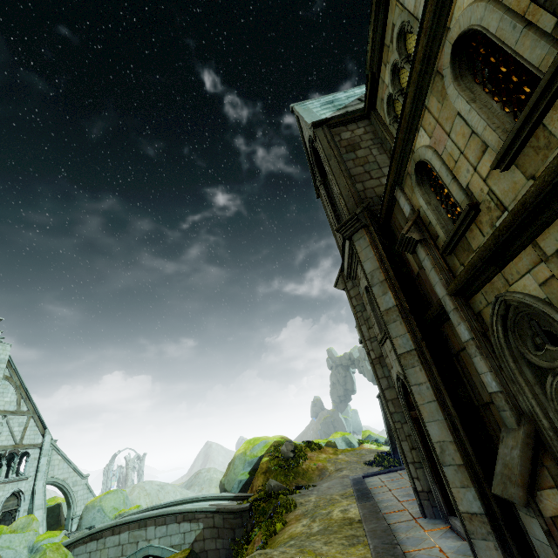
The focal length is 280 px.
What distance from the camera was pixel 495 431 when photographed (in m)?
5.98

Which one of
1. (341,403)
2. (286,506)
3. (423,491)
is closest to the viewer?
(423,491)

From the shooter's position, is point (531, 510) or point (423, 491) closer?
point (531, 510)

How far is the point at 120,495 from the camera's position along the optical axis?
22.1 metres

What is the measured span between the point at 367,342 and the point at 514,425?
20.4 feet

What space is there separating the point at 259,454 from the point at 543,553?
22.2 m

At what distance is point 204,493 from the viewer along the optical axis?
55906 mm

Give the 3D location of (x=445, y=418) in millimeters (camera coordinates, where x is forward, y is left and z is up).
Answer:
(6160, -3667, -3090)

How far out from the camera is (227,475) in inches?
886

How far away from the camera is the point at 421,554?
255 inches

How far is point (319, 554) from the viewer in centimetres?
746

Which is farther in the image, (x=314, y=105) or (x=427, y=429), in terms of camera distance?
(x=314, y=105)

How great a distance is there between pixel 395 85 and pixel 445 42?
5.64 m

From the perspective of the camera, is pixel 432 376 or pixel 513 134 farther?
pixel 432 376

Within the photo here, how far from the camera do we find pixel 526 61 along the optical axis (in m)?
3.33

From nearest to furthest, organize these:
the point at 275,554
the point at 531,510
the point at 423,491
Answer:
the point at 531,510, the point at 275,554, the point at 423,491

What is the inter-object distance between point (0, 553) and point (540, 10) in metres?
27.4

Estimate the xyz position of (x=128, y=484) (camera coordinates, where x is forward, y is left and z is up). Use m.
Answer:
(68.25, 36.79, -50.23)

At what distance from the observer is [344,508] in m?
11.8

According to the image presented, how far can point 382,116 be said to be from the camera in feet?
35.7

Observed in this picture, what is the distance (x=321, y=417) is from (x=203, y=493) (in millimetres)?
34495

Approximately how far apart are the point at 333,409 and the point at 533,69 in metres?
81.9

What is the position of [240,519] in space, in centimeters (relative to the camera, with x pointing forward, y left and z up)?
(1548, 215, -1332)
